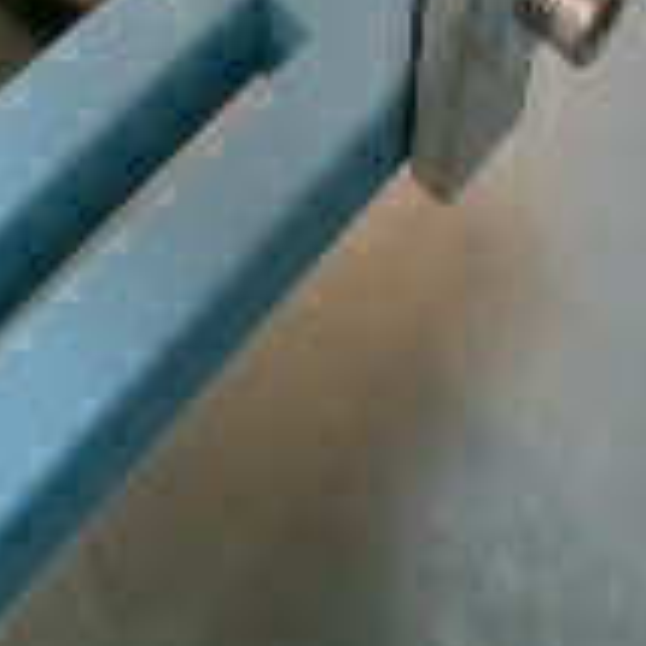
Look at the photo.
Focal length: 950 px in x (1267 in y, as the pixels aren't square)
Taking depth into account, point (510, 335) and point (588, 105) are two inches apart.
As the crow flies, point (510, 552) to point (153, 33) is four inches.
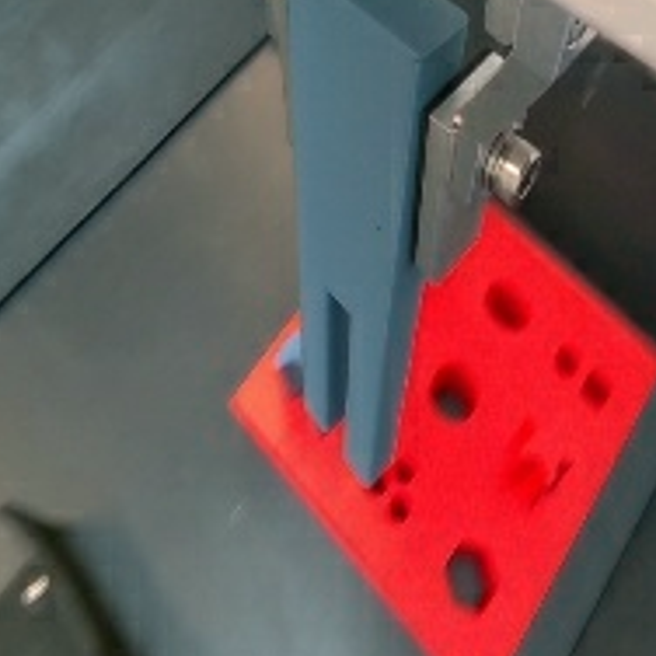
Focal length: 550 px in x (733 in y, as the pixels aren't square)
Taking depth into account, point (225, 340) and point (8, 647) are nine inches apart.
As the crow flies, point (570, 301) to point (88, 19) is eighteen inches.
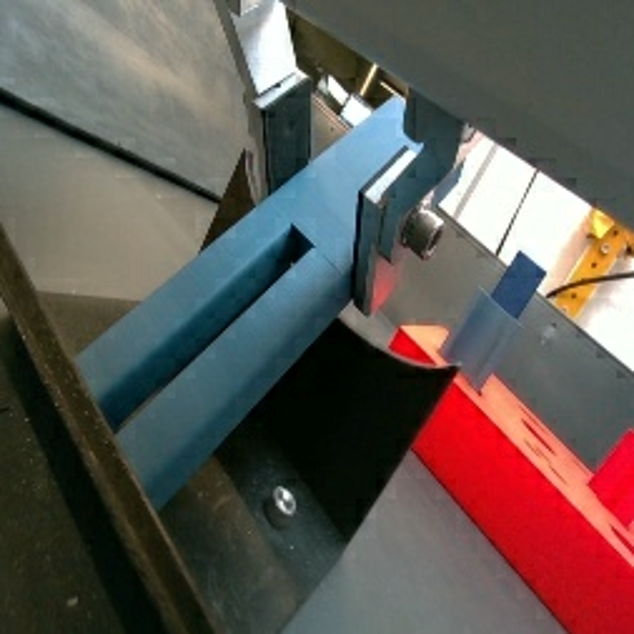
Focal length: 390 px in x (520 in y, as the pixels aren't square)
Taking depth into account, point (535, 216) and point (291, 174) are twenty-three inches apart.
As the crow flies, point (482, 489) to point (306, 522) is seven inches.
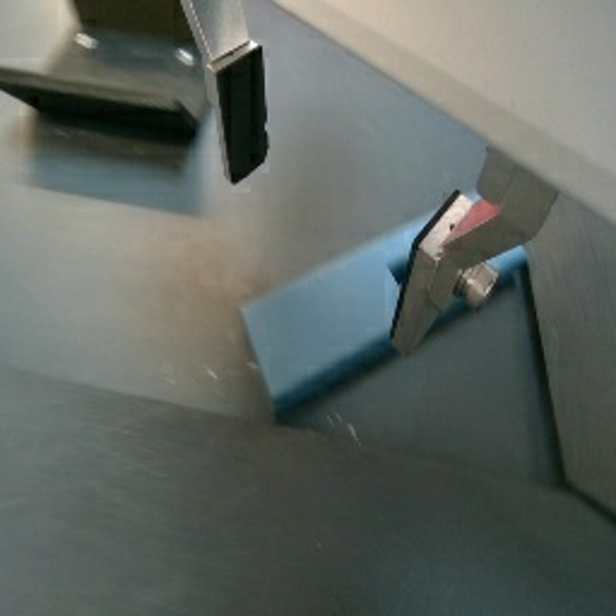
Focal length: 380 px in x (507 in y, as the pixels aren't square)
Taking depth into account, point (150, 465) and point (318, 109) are nine inches apart.
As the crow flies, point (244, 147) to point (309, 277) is two inches.
